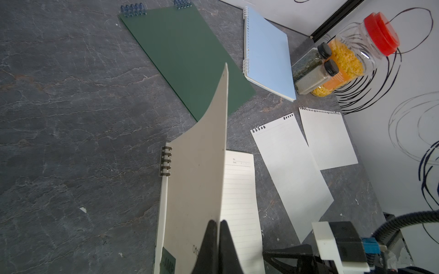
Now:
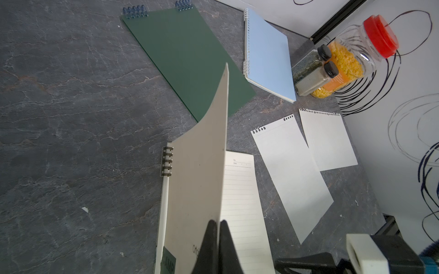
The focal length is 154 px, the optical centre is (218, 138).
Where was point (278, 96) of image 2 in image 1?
[278, 95]
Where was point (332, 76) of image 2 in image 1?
[332, 74]
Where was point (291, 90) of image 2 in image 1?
[291, 89]
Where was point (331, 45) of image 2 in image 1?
[332, 43]
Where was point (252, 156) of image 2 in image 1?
[251, 155]
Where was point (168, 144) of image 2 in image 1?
[167, 143]
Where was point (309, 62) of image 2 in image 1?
[309, 60]
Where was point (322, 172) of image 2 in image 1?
[322, 171]
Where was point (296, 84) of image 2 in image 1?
[296, 83]
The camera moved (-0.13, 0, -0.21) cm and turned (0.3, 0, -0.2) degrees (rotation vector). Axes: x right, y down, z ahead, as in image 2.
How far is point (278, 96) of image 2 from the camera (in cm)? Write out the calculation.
Match in image 1: (278, 95)
Lens distortion: small
With the camera's turn undone = (278, 95) rotated by (-0.3, 0, 0.2) degrees = (278, 96)
Shift in x = 278 - 278 = 0 px, too small to triangulate
Estimated depth ~ 44.3 cm
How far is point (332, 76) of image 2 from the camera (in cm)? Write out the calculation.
Match in image 1: (332, 74)
Lens distortion: small
With the camera's turn undone = (332, 74) rotated by (-0.3, 0, 0.2) degrees = (332, 75)
Shift in y = 75 - 76 = -1 px, too small to triangulate
Estimated depth ~ 41.6 cm
